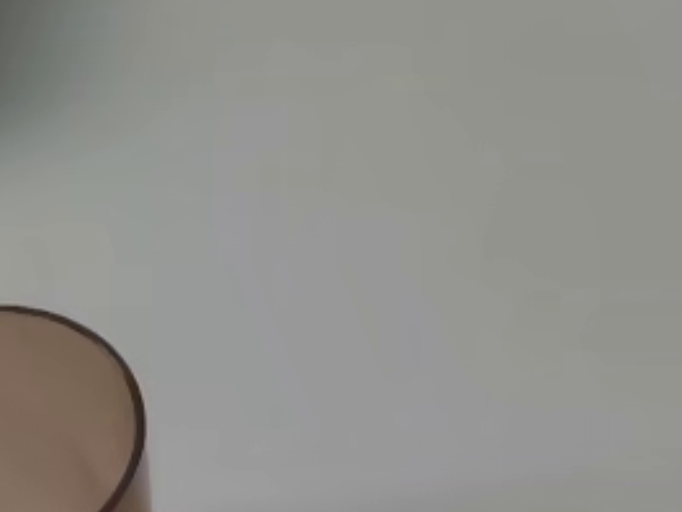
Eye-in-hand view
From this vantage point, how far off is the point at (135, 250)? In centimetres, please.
48.0cm
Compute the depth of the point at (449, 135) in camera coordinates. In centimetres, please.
51.5cm
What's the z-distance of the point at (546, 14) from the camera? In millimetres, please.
555mm
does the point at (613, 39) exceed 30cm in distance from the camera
yes
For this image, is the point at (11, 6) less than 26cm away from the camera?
no
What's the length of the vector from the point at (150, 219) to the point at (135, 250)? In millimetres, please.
14mm
